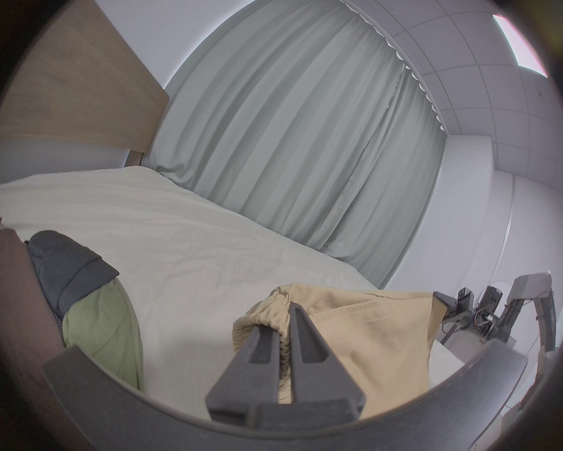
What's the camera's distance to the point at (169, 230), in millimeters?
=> ~353 mm.
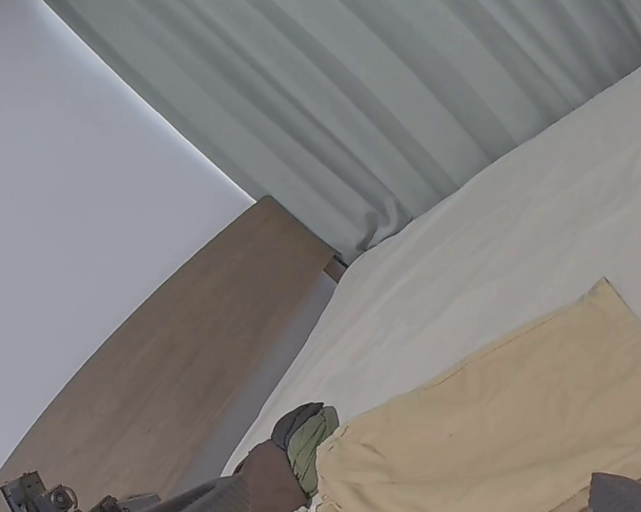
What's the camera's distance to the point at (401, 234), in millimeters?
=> ~1312 mm.
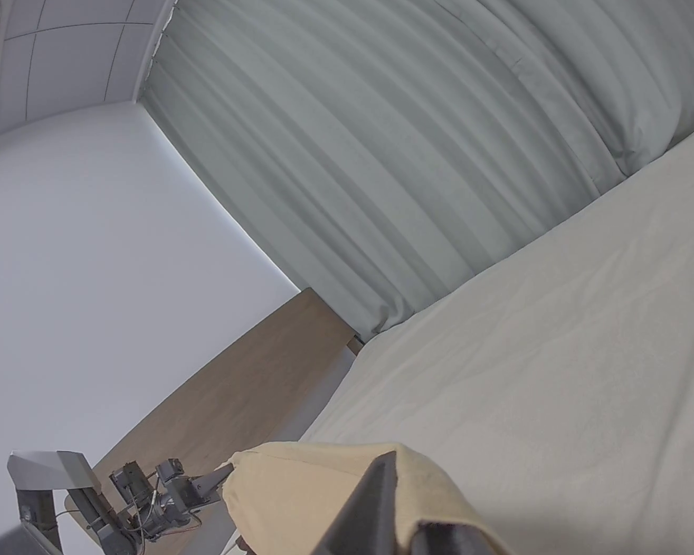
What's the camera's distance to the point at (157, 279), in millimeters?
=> ~1240 mm.
